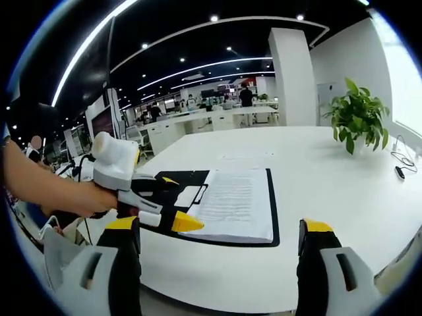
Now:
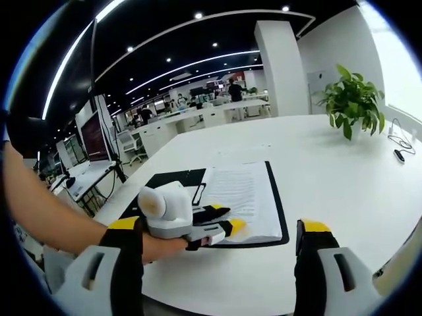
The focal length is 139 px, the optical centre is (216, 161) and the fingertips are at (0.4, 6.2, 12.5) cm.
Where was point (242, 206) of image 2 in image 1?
[240, 208]
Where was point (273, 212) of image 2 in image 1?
[268, 216]
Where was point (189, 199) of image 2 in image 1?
[191, 197]
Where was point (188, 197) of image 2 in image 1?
[189, 195]
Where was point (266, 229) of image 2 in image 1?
[259, 231]
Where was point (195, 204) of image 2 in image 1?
[196, 203]
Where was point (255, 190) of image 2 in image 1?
[253, 194]
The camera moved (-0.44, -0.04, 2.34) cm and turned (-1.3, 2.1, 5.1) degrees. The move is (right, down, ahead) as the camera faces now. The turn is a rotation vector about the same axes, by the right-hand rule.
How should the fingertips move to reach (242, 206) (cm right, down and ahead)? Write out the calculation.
Same point in image 1: (240, 208)
Lens distortion: small
Corrected for the turn = (240, 208) rotated by (1.3, -2.1, -5.1) degrees = (239, 202)
Parallax in y = 202 - 206 = -4 px, too small to triangulate
Depth ≈ 30.6 cm
Right of the camera ≈ 6.1 cm
Down from the camera ≈ 10.3 cm
From the fingertips = (right, down, depth) - fingertips = (6.1, 10.3, 30.6) - (0.4, 6.2, 12.5) = (5.7, 4.1, 18.1) cm
If I closed now, would that point be between the fingertips? no
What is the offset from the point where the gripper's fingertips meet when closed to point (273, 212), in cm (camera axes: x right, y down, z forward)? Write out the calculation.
Same point in image 1: (268, 216)
Lens distortion: too large to triangulate
Depth ≈ 26.6 cm
Right of the camera ≈ 12.2 cm
Down from the camera ≈ 10.8 cm
From the fingertips = (right, down, depth) - fingertips = (12.2, 10.8, 26.6) - (0.4, 6.2, 12.5) = (11.8, 4.6, 14.1) cm
If I closed now, would that point be between the fingertips? no
